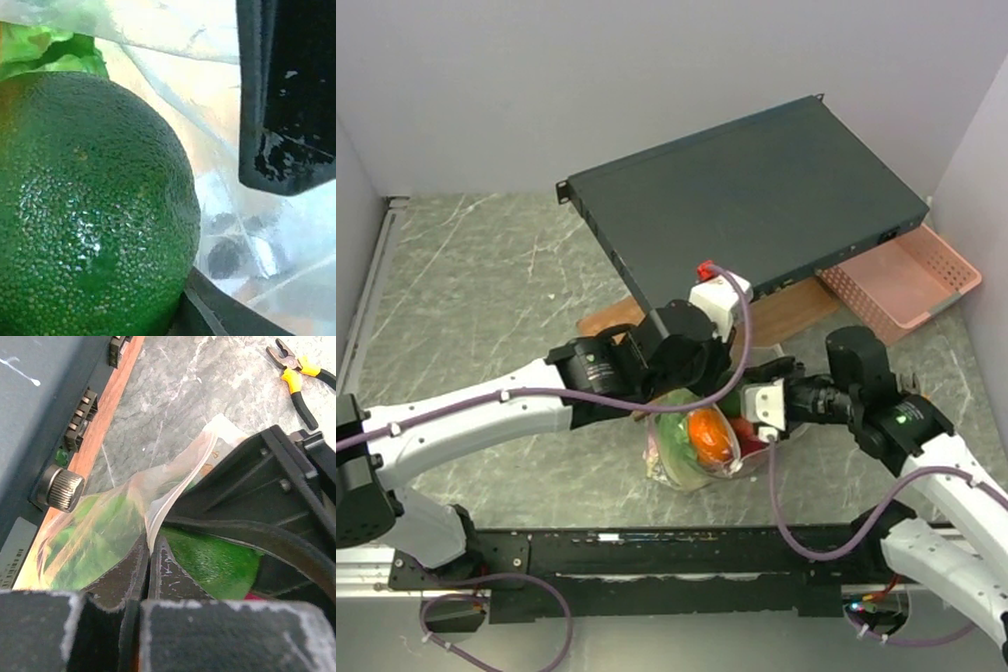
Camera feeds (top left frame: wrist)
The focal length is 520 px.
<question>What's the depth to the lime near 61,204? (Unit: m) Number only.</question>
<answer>0.093</answer>
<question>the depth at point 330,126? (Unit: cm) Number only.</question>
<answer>9.9</answer>
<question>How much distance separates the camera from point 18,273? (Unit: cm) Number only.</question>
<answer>8.9</answer>
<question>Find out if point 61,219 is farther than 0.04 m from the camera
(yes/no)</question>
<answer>Yes</answer>
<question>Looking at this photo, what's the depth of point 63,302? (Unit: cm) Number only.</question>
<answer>9.0</answer>
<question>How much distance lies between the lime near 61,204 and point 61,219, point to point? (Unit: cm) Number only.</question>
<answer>0.3</answer>
